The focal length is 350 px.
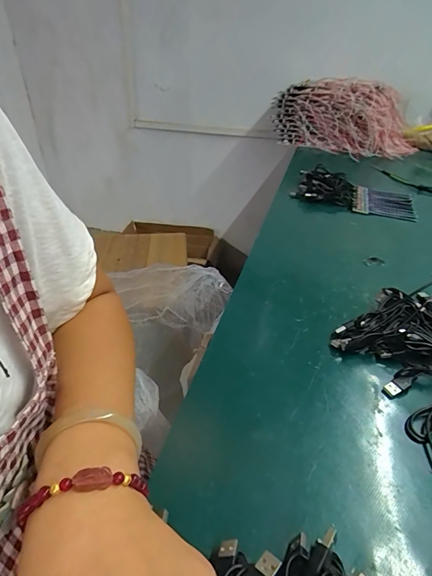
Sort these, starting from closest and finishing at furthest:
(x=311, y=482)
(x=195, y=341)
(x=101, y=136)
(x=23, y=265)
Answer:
(x=23, y=265) < (x=311, y=482) < (x=195, y=341) < (x=101, y=136)

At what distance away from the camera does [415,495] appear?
0.28 metres

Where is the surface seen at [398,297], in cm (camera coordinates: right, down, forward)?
(23.0, 1.1, 44.3)

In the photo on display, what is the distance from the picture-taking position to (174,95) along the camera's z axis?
4.553 feet

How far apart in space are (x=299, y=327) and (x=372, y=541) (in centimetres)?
22.3

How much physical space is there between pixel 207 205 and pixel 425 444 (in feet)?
5.24

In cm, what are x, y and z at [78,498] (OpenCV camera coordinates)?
(-6.6, 10.0, 16.8)

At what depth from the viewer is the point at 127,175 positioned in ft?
5.21

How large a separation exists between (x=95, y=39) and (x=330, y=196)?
3.821ft

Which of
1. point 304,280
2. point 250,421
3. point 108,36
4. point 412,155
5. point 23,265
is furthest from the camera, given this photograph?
point 108,36

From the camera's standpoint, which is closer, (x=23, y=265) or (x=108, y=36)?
(x=23, y=265)

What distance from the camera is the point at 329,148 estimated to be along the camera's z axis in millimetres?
1086

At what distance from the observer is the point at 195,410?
0.32 m

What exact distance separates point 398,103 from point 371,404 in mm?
1008

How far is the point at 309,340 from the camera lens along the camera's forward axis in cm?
41.4

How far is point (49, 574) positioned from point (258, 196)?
1.57 meters

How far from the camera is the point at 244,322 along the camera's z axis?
0.43m

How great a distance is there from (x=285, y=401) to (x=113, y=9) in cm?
149.5

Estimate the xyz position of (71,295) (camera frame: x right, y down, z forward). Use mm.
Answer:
(-120, 6, 293)

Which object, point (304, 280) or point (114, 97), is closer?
point (304, 280)

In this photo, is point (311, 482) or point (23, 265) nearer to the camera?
point (23, 265)

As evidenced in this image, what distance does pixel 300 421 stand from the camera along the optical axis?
1.069ft

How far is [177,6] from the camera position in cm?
119.8
